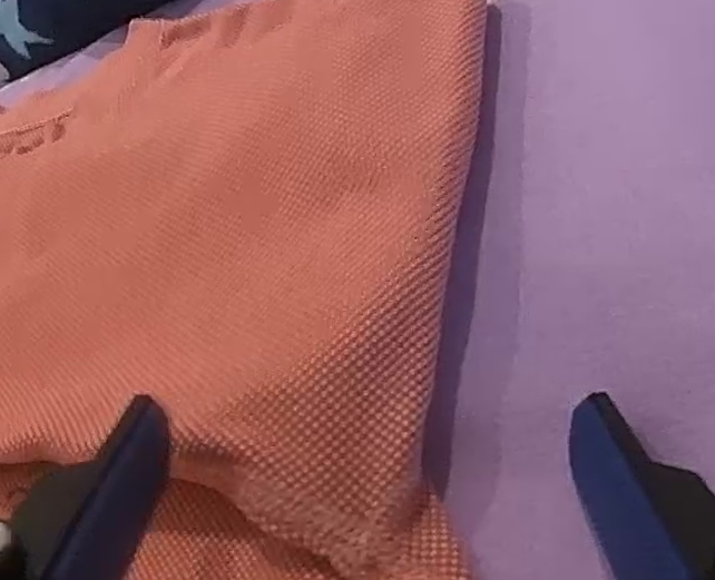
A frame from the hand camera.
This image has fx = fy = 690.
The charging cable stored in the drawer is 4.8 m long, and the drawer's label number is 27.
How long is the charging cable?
4.8 m
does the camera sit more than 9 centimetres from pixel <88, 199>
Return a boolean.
true
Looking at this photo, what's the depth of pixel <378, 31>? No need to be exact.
19 centimetres
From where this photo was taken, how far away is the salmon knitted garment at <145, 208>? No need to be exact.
19 centimetres
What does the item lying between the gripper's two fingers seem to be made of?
It seems to be made of textured fabric.
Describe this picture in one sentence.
An orange textured cloth item lies folded on a purple surface, with part of a dark blue patterned item at the top left and two gripper fingertips at the lower edges.
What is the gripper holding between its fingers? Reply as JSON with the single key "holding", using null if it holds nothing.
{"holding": null}
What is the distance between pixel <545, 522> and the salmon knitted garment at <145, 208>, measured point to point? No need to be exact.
14 centimetres
